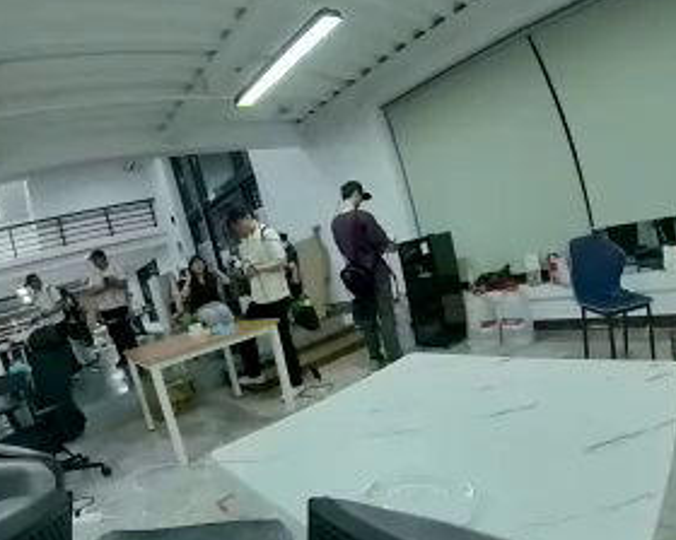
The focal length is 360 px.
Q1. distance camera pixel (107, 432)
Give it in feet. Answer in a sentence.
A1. Relative to the camera, pixel (107, 432) sits at a depth of 8.6 ft.

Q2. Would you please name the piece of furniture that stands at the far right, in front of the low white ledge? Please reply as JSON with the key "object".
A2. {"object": "blue chair"}

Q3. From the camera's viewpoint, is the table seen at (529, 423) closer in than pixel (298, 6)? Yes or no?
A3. yes

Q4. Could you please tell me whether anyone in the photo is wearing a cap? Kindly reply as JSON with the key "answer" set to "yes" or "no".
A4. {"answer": "yes"}

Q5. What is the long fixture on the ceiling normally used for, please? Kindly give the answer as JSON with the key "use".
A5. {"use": "lighting the room"}

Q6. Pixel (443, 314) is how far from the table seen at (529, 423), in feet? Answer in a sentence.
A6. The direct distance between the table seen at (529, 423) and pixel (443, 314) works out to 10.1 ft.

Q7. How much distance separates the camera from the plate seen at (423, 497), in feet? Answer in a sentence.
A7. The plate seen at (423, 497) has a depth from the camera of 1.5 ft.

